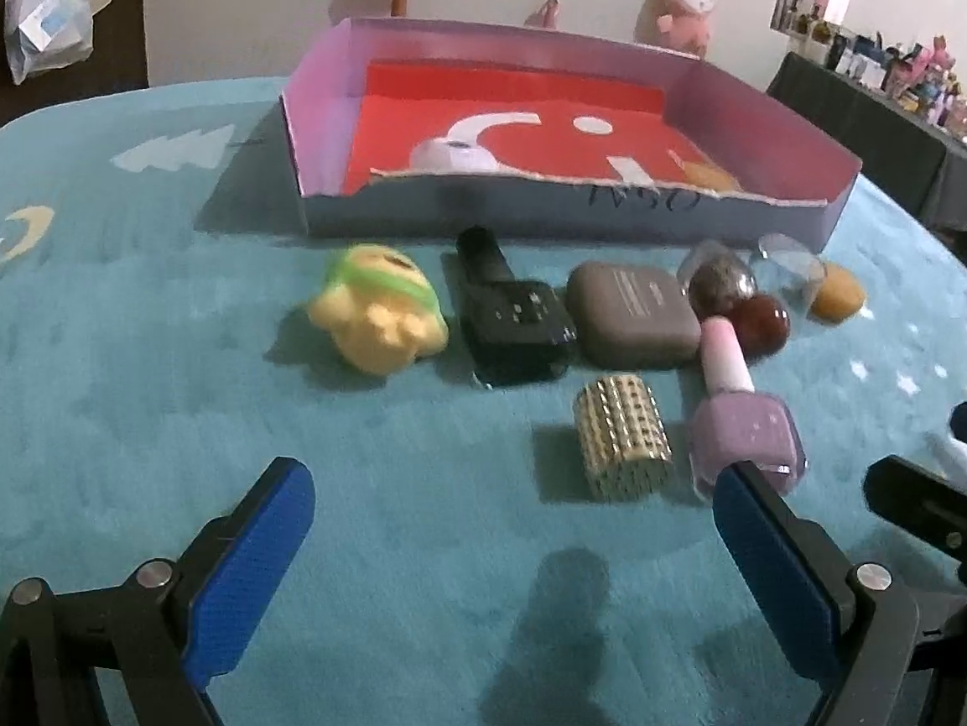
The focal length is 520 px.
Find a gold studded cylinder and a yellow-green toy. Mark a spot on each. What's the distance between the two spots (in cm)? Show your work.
Gold studded cylinder: at (624, 442), depth ≈ 13.6 cm
Yellow-green toy: at (377, 305), depth ≈ 15.4 cm
Difference in the image plane ≈ 8.0 cm
Depth difference = 15.4 − 13.6 = 1.8 cm
Distance = √(difference in the image plane² + depth difference²) = √(8.0² + 1.8²) = 8.2 cm
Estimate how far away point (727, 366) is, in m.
0.18
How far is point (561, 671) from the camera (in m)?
0.10
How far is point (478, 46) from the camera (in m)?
0.37
